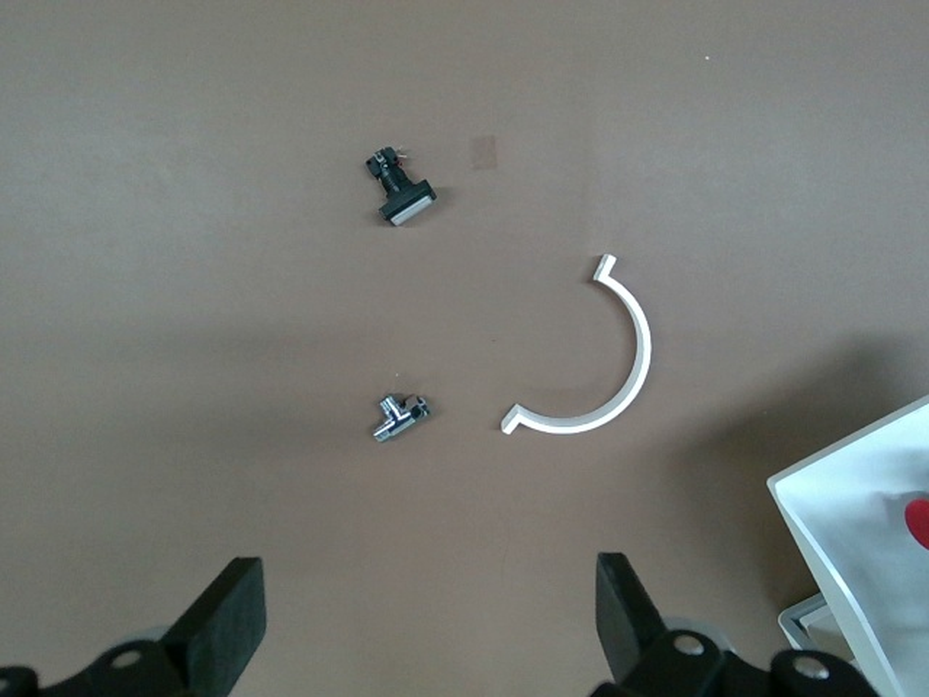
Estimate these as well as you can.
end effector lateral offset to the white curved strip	right: 11.3 centimetres
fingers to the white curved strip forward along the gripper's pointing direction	38.3 centimetres
